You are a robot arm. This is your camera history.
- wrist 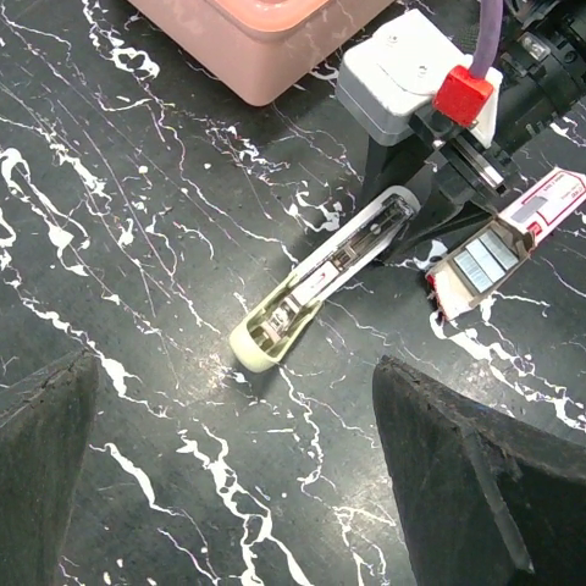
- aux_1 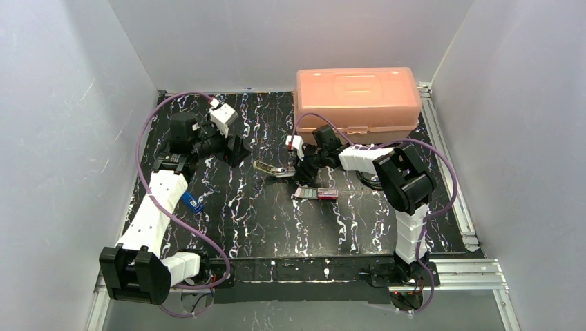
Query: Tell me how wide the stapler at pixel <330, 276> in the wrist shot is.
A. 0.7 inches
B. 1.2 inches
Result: B
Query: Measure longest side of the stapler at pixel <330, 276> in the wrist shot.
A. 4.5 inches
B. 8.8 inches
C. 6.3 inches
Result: C
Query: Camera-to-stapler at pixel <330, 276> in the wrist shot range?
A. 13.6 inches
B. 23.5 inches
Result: A
